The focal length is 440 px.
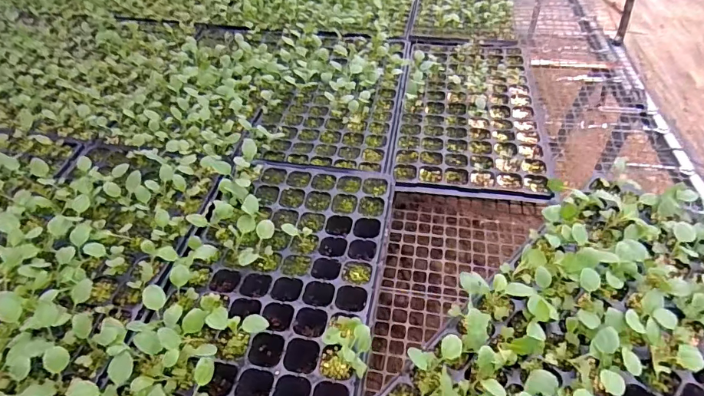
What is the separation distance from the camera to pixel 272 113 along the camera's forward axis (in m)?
0.868

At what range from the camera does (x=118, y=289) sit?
0.576 metres

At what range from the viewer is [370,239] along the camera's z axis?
0.639 m

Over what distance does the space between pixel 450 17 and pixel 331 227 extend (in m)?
0.696

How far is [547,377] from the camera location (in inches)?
17.79

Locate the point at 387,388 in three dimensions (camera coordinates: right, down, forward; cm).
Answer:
(3.9, 20.8, 47.7)

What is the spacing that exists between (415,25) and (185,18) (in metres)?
0.585

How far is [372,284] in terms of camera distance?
57.7 centimetres

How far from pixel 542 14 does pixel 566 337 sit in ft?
3.286

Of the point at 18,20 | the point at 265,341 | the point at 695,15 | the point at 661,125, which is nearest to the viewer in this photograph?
the point at 265,341

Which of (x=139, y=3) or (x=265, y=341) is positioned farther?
(x=139, y=3)

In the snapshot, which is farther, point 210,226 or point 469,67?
point 469,67

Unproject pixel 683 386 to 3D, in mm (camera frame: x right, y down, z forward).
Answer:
(346, 196, 456)

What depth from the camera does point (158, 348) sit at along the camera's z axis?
48.8 cm

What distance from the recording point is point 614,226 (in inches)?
24.21

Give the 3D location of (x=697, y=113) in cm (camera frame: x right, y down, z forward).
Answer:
(116.2, -28.2, 147.3)

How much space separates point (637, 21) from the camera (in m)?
1.912

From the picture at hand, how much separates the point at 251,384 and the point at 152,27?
0.956 metres

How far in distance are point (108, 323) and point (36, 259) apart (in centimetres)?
17.0

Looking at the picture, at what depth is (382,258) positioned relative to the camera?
0.610 meters

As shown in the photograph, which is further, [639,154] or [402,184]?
[639,154]

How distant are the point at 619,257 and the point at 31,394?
65.5 centimetres

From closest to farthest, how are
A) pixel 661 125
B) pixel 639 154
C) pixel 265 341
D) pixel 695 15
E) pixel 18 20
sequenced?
pixel 265 341
pixel 661 125
pixel 639 154
pixel 18 20
pixel 695 15
